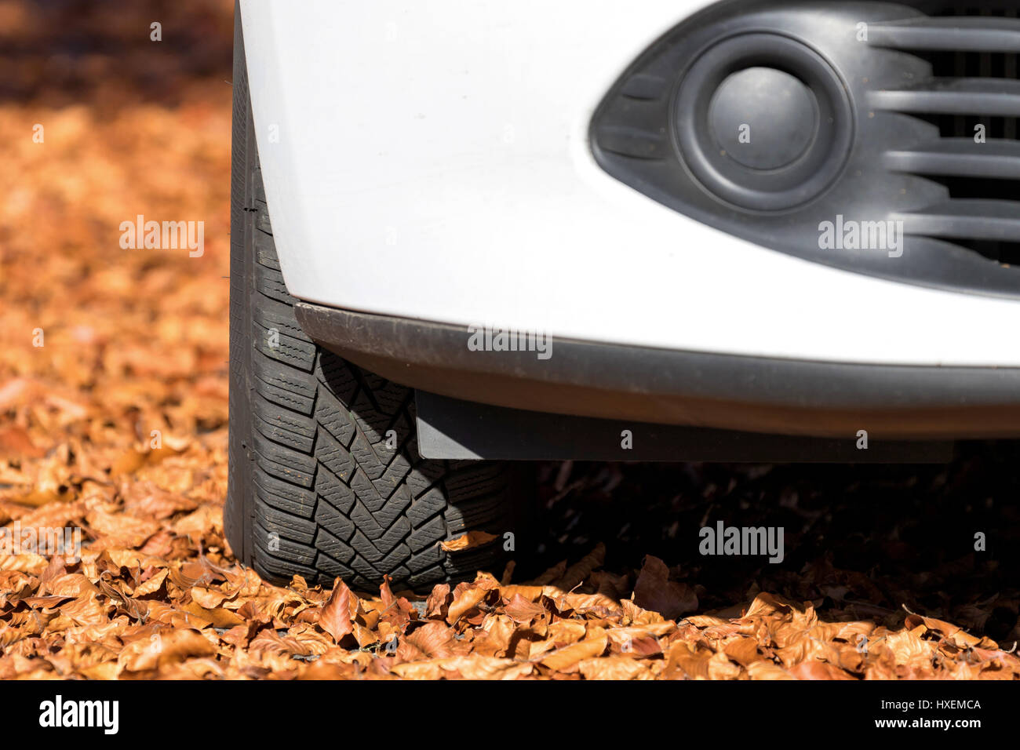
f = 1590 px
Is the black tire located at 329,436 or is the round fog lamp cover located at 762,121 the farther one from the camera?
the black tire
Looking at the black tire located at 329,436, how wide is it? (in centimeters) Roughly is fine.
roughly 17 centimeters
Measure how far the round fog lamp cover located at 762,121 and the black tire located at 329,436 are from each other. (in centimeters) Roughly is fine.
roughly 45 centimeters
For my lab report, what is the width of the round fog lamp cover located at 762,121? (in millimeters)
roughly 116 millimeters
